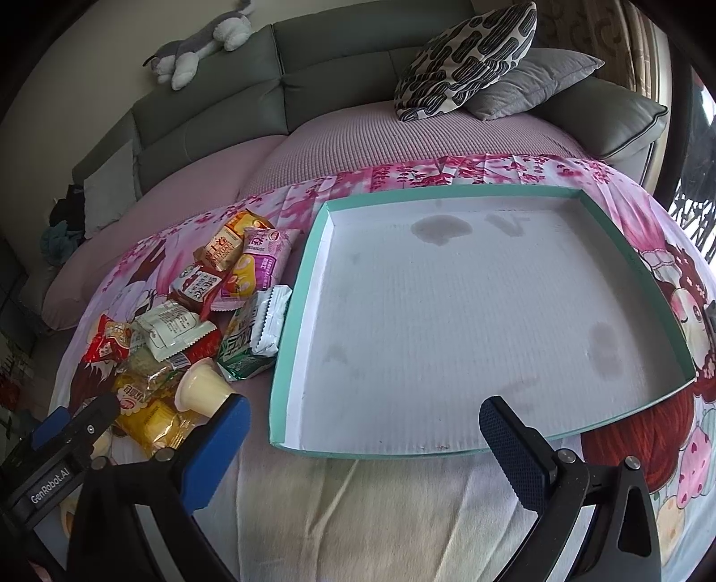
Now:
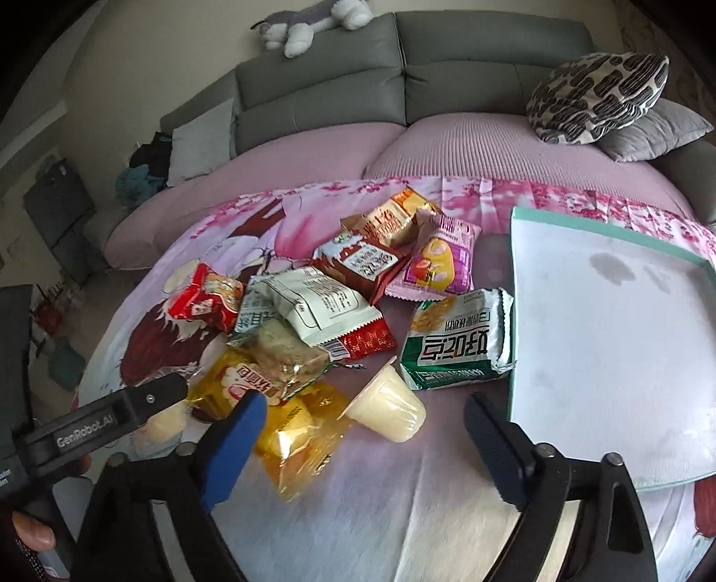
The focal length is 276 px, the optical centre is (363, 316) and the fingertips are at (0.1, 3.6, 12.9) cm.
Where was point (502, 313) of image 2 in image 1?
[267, 307]
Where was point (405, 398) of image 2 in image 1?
[215, 388]
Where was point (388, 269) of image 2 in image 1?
[211, 290]
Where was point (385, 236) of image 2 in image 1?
[221, 260]
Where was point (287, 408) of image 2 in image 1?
[151, 408]
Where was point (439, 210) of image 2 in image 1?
[268, 223]
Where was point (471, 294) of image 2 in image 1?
[254, 296]
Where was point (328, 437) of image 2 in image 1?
[181, 425]
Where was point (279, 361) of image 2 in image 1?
[142, 376]
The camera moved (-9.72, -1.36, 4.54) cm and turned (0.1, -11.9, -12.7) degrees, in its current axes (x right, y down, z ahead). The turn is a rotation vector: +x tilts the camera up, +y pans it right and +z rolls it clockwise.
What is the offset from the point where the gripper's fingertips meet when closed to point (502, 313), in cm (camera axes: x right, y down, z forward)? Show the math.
Match in image 1: (267, 307)
Lens distortion: too large to triangulate
Depth ≈ 13.7 cm
Right of the camera ≈ 7.6 cm
Down from the camera ≈ -0.1 cm
Offset = (right, down, depth) - fingertips = (7.6, -0.1, 13.7) - (0.1, 3.6, 12.9) = (7.5, -3.7, 0.8) cm
Would the fingertips close on that exact spot? no
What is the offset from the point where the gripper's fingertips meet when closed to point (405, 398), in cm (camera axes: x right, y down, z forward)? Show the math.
Match in image 1: (215, 388)
Lens distortion: too large to triangulate
Depth ≈ 13.8 cm
Right of the camera ≈ 2.2 cm
Down from the camera ≈ 4.3 cm
Offset = (right, down, depth) - fingertips = (2.2, 4.3, 13.8) - (0.1, 3.6, 12.9) = (2.1, 0.7, 0.9) cm
Would the fingertips close on that exact spot? maybe
